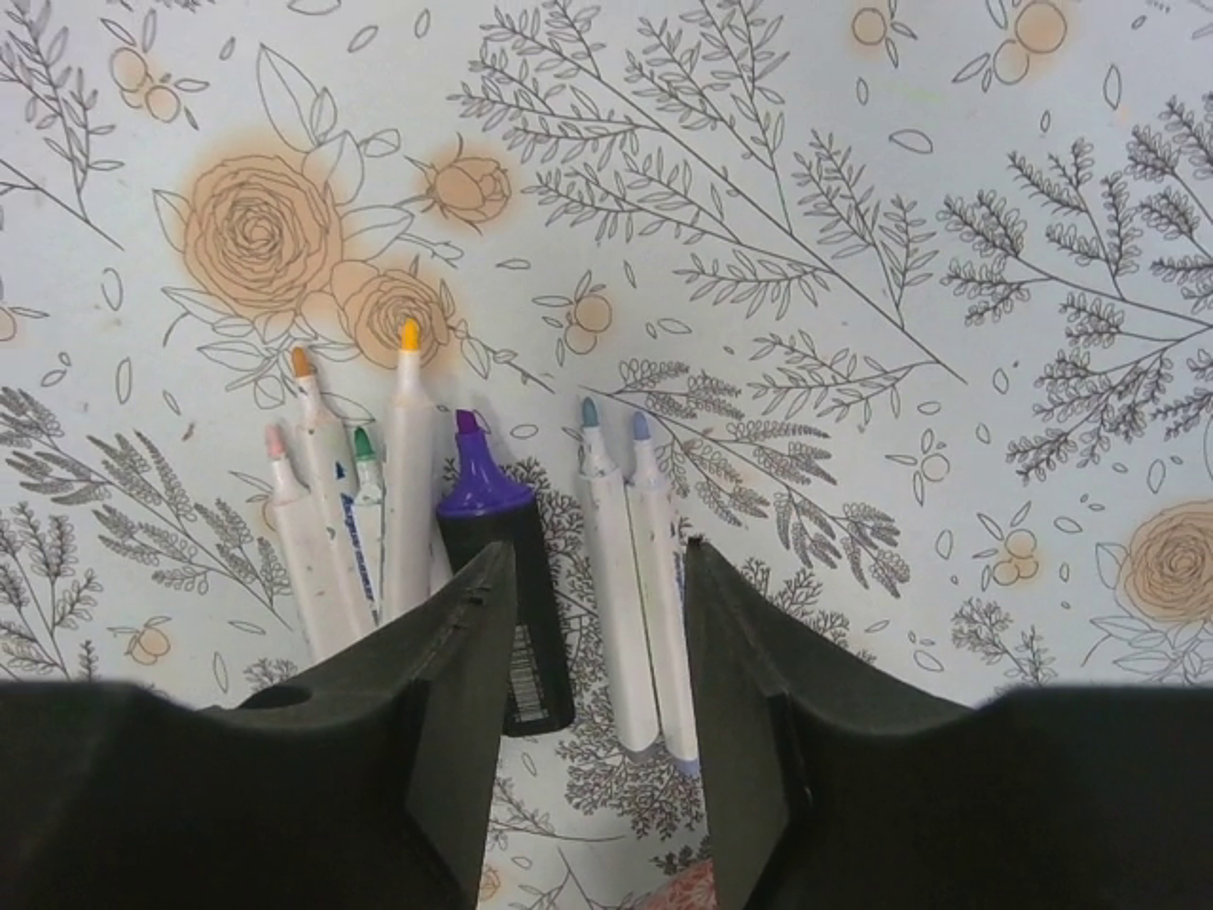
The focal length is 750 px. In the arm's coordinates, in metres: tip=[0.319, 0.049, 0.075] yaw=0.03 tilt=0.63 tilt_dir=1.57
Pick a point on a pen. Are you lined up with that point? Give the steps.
Pen: at (603, 503)
Where the gripper would land if it went straight down: (598, 482)
Offset right in the image ≈ 0.002 m
Offset up in the image ≈ -0.006 m
Image right, in the arm's axes = (cos(yaw), sin(yaw)) = (cos(0.03), sin(0.03)) = (1.000, 0.030)
Image up, in the arm's axes = (-sin(yaw), cos(yaw)) = (-0.030, 1.000)
Move = offset right × image right + offset up × image up = 0.002 × (1.000, 0.030) + (-0.006) × (-0.030, 1.000) = (0.002, -0.006) m
New position = tip + move = (0.319, 0.049) + (0.002, -0.006) = (0.321, 0.043) m
Distance to move = √(0.002² + (-0.006)²) = 0.006 m
Lined up (within 0.02 m)? 0.006 < 0.02, so yes
